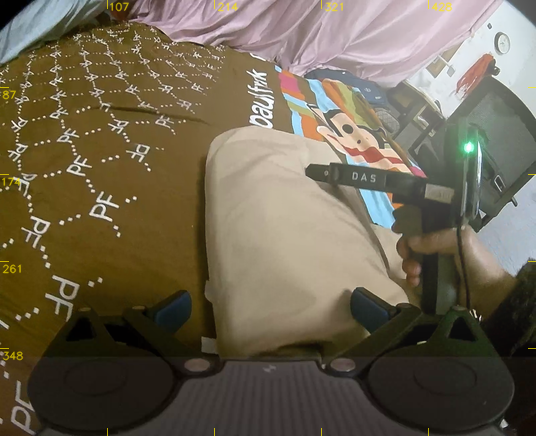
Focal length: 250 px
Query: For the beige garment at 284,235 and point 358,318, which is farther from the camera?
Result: The beige garment at 284,235
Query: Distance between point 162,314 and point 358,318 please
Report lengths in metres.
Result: 0.104m
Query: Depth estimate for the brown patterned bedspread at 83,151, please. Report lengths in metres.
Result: 0.215m
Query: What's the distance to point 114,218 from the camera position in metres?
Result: 0.193m
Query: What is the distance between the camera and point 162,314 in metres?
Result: 0.103m
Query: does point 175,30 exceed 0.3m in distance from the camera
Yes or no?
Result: Yes
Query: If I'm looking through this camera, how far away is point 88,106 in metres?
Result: 0.259m
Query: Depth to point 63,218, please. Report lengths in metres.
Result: 0.163m
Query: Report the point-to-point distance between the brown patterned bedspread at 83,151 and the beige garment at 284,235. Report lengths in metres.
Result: 0.248m
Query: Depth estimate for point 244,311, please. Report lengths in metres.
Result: 0.146m
